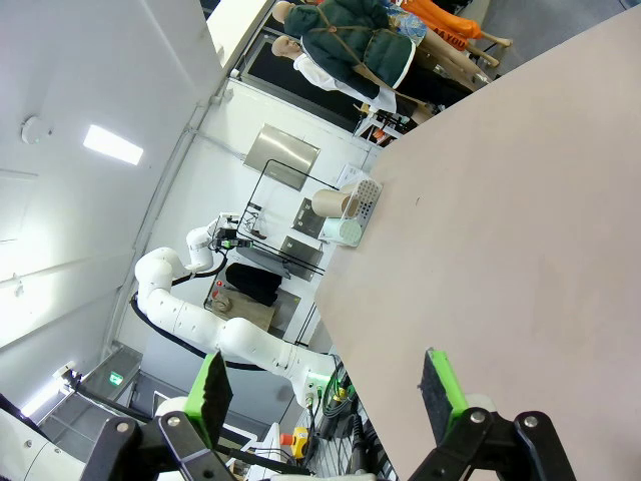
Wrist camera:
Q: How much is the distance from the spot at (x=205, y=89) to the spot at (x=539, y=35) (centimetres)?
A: I get 325.2cm.
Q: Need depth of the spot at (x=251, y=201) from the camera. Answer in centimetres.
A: Somewhere near 410.7cm.
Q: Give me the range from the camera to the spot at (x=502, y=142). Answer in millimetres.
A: The spot at (x=502, y=142) sits about 461mm away.
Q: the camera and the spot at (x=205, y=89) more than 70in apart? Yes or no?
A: Yes
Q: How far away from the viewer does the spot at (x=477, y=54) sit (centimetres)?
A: The camera is 246.0cm from the spot at (x=477, y=54).
